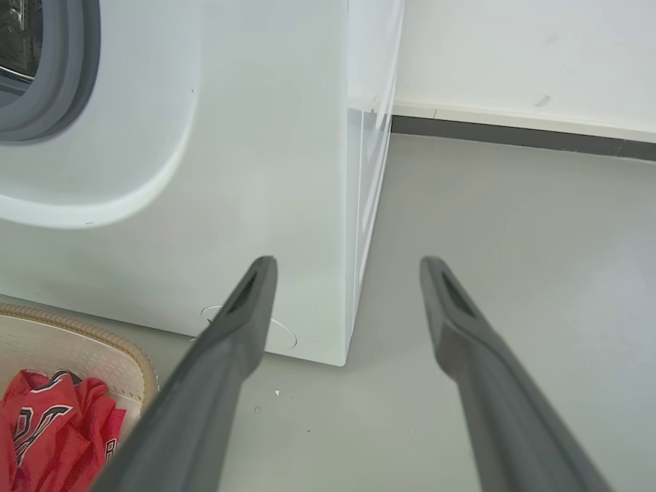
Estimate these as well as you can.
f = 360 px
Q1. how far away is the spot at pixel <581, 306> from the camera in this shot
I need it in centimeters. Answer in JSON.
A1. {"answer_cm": 53.8}

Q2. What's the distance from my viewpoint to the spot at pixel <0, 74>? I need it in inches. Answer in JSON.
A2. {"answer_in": 14.0}

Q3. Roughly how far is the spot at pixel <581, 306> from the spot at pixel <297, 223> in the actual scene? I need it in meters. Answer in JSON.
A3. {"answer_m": 0.508}

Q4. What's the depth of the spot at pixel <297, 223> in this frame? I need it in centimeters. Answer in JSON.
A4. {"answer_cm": 26.7}

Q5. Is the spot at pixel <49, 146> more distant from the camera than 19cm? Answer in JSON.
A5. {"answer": true}

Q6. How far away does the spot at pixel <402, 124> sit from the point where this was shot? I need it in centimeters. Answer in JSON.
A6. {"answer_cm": 83.9}

